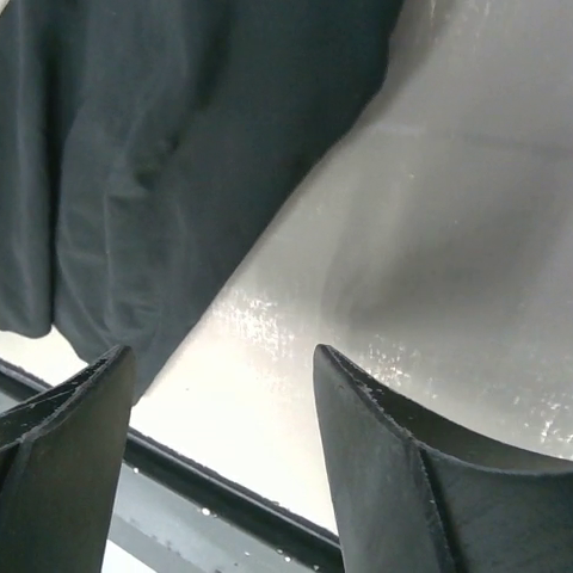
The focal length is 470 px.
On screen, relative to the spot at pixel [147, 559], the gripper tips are higher.
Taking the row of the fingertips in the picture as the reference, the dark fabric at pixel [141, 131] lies above it.
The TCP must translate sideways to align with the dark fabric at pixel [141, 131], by 1.1 inches left.
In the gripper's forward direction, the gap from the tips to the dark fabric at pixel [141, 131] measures 2.3 inches.
